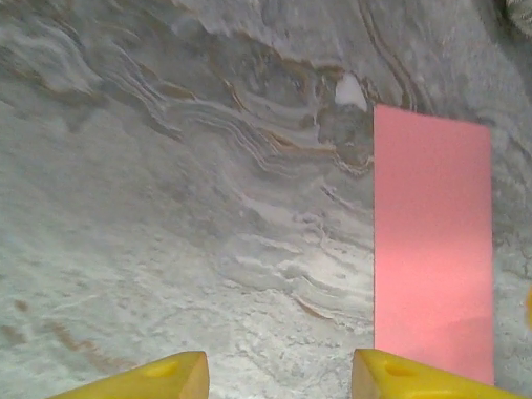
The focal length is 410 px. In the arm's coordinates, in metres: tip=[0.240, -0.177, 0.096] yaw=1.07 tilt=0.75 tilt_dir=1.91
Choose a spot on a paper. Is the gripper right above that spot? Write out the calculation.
Paper: pixel (433, 267)
Spot straight below the gripper: (169, 321)
Error right in the picture ≈ 0.159 m
Error up in the picture ≈ 0.018 m
Picture right, in the arm's axes = (cos(yaw), sin(yaw)) = (cos(1.07), sin(1.07)) = (0.480, 0.877)
Picture up, in the arm's axes = (-sin(yaw), cos(yaw)) = (-0.877, 0.480)
Move = error right * picture right + error up * picture up = 0.159 * (0.480, 0.877) + 0.018 * (-0.877, 0.480) = (0.061, 0.148) m
New position = tip + move = (0.240, -0.177) + (0.061, 0.148) = (0.301, -0.029) m
Distance to move = sqrt(0.061^2 + 0.148^2) = 0.160 m
Lined up (within 0.02 m)? 0.160 >= 0.02, so no
